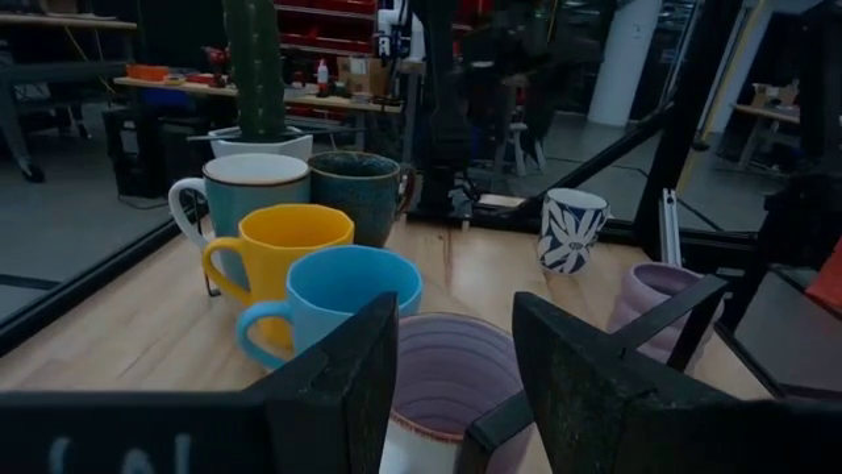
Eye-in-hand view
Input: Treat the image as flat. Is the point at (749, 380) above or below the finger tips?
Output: Below.
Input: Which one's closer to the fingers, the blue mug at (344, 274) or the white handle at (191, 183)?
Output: The blue mug.
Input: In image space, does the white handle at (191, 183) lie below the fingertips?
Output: No.
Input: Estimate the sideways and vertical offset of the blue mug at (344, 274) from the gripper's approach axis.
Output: Left 7.0 cm; down 7.5 cm.
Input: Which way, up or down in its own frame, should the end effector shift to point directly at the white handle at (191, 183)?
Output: Down.
